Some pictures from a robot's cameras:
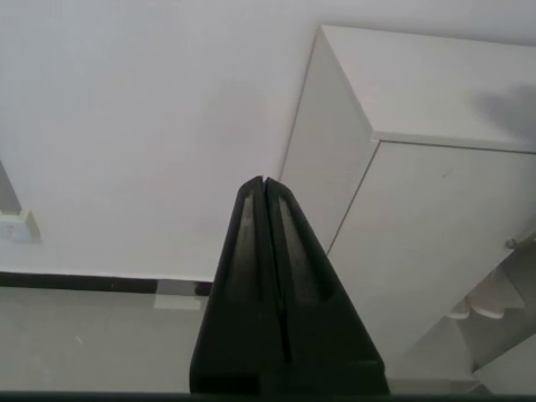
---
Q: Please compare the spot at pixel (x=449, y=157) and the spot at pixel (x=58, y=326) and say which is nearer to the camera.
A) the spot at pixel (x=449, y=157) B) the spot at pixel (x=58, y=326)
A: A
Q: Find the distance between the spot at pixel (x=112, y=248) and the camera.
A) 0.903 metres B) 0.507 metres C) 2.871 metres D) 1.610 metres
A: A
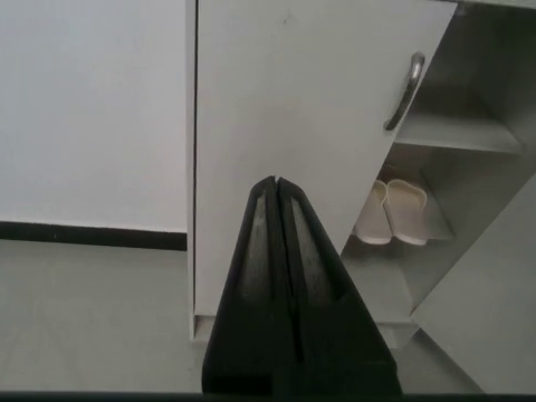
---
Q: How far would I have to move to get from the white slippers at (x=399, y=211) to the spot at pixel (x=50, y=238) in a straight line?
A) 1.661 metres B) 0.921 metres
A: B
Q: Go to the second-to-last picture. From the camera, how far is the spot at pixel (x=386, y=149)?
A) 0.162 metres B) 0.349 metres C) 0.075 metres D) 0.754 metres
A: B
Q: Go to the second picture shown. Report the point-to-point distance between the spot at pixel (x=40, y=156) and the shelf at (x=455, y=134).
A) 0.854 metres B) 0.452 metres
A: A
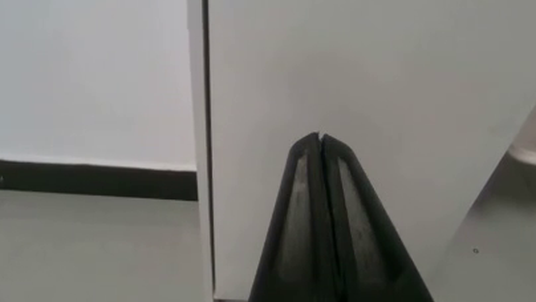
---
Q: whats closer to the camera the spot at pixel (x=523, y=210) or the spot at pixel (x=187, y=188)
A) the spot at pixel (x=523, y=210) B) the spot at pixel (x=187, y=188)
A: A
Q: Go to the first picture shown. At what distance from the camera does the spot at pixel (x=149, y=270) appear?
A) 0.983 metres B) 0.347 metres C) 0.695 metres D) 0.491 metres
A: A
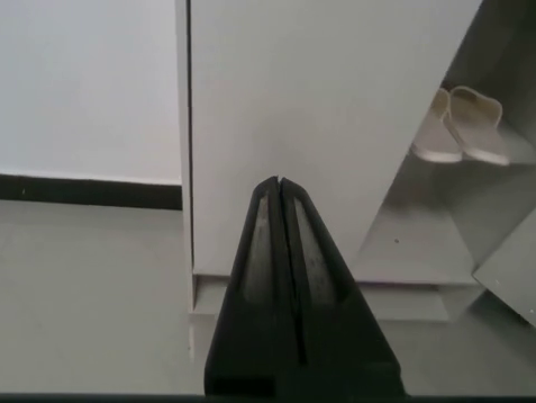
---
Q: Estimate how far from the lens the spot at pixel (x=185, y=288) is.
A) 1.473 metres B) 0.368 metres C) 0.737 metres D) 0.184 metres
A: C
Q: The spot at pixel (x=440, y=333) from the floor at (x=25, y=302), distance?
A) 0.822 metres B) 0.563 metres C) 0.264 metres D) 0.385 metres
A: A
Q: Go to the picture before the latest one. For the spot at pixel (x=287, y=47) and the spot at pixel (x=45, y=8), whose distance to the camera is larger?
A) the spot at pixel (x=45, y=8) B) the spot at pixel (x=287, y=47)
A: A
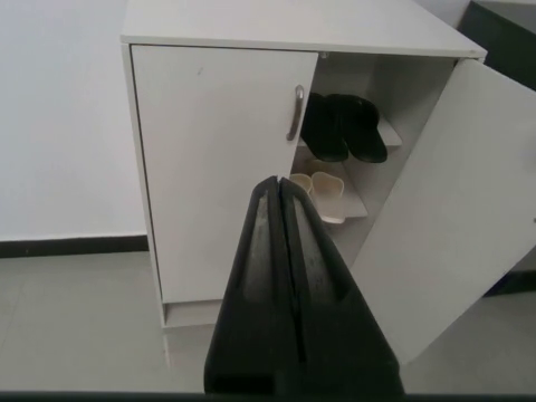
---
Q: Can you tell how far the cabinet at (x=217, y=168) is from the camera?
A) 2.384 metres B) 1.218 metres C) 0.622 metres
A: C
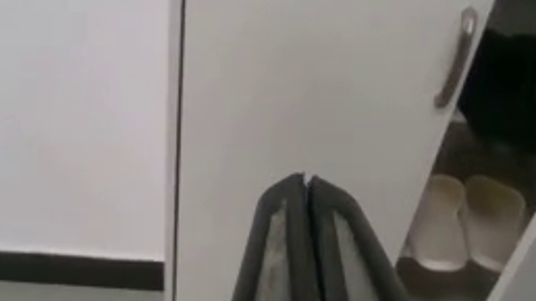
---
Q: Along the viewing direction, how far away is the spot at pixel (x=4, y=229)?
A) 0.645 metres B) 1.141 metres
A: B
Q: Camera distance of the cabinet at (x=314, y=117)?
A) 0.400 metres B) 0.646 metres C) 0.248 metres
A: B
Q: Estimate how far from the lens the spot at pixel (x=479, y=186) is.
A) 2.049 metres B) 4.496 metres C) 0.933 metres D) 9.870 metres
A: C
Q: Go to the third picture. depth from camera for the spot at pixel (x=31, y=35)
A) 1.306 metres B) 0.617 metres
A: B
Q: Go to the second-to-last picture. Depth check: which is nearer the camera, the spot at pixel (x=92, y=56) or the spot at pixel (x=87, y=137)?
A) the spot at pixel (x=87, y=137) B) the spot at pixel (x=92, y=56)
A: B
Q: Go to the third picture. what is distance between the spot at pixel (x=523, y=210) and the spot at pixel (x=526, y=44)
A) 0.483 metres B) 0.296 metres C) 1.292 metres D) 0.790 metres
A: A
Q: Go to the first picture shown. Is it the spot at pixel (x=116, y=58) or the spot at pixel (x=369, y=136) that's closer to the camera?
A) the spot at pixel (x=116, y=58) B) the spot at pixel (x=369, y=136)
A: B
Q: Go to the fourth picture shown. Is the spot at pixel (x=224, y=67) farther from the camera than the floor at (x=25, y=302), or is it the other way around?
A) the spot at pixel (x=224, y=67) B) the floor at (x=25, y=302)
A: B
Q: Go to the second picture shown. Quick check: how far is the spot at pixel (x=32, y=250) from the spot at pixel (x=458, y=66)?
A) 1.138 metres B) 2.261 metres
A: A
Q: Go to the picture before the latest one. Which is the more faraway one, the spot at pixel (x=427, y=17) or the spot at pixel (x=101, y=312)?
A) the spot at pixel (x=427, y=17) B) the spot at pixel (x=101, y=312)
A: B
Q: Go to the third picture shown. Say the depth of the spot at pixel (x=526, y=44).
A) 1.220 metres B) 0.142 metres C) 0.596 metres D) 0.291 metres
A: D
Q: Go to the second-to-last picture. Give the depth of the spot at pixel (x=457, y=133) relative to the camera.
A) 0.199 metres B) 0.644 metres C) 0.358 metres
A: B
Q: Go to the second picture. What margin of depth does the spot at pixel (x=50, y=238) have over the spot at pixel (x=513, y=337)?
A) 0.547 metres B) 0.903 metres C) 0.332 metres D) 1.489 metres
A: C
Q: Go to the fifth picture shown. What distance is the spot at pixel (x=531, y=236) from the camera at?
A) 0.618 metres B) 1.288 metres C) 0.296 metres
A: A
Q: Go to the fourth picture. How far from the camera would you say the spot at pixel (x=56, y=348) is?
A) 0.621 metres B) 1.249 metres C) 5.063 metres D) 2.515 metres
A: A
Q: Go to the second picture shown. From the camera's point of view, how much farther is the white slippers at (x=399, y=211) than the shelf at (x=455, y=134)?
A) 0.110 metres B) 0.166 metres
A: B
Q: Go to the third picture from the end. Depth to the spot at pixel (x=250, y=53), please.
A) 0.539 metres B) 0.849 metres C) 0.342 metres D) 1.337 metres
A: C
